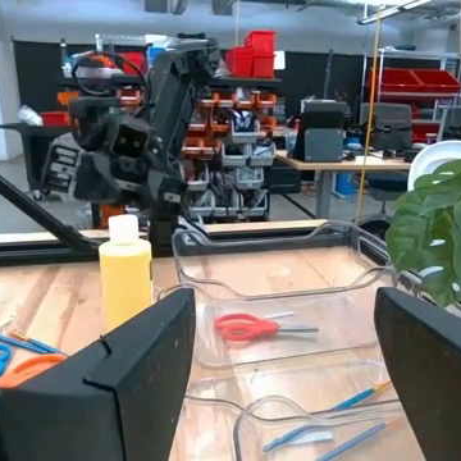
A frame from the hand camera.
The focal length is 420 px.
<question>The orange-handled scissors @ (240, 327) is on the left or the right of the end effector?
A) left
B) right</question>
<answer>A) left</answer>
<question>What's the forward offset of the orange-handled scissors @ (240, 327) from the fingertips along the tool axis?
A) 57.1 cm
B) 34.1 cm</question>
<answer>B) 34.1 cm</answer>
